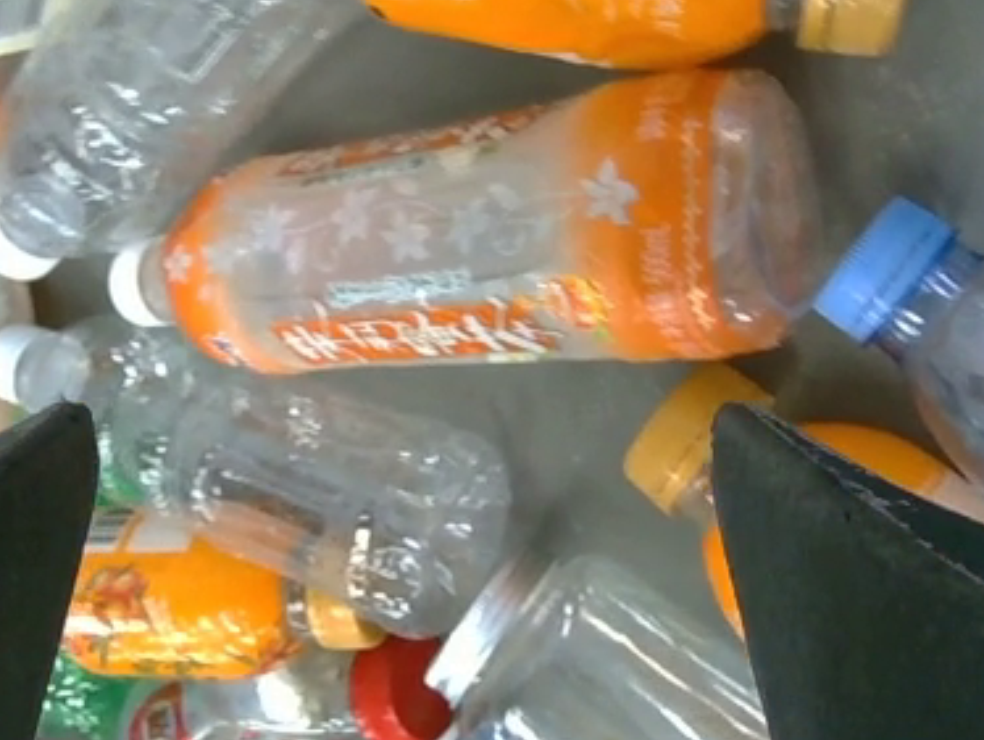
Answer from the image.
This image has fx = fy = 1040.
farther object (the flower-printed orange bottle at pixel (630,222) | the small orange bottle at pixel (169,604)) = small orange bottle
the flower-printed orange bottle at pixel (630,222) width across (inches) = 2.3
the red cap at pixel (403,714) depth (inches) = 13.7
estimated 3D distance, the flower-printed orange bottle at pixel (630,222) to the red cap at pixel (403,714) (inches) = 8.4
